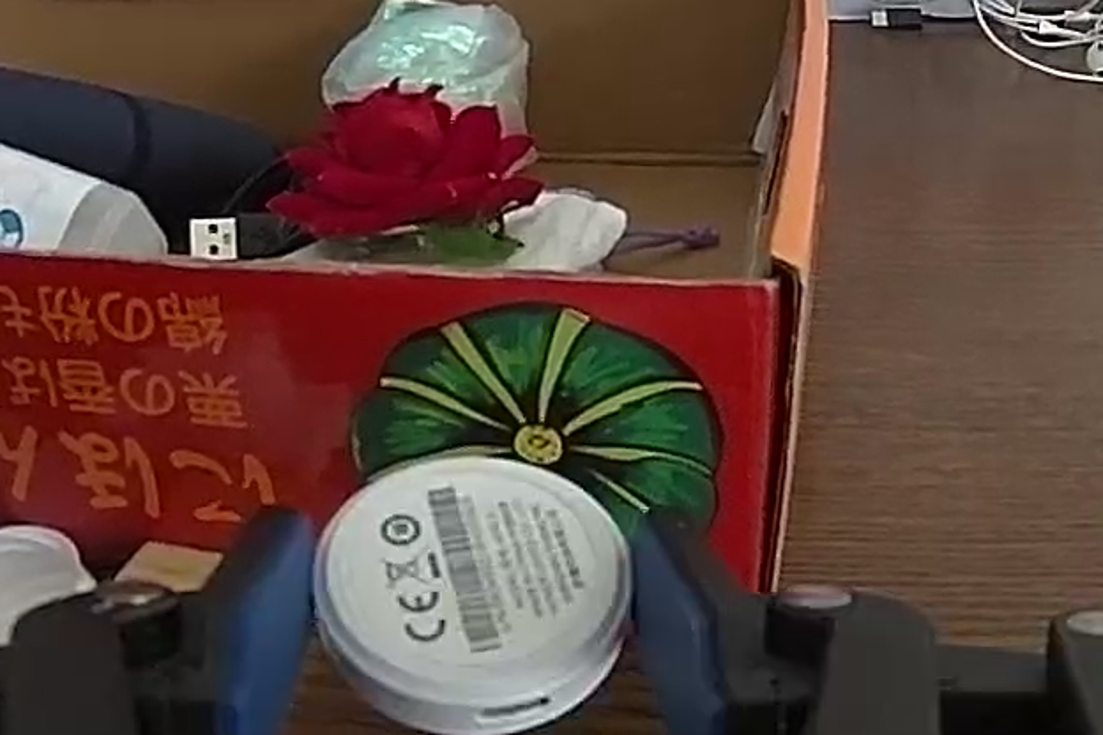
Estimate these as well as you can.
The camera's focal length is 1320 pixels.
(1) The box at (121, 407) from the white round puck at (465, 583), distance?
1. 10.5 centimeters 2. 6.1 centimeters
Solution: 1.
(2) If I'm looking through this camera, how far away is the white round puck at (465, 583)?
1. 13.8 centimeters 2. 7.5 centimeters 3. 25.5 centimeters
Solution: 1.
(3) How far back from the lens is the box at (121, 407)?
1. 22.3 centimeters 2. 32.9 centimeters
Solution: 1.
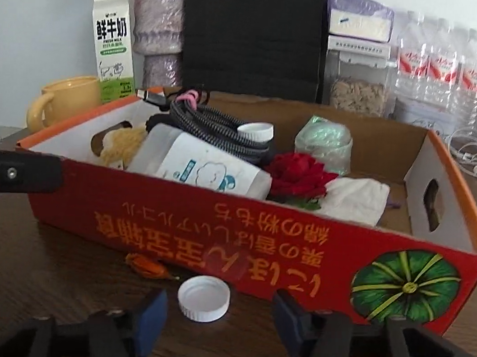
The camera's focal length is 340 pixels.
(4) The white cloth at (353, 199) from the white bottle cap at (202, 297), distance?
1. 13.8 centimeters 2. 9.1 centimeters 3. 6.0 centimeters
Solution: 1.
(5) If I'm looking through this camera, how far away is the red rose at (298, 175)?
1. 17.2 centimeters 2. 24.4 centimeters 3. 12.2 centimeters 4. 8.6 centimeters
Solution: 2.
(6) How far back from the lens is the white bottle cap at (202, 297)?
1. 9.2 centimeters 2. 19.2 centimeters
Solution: 2.
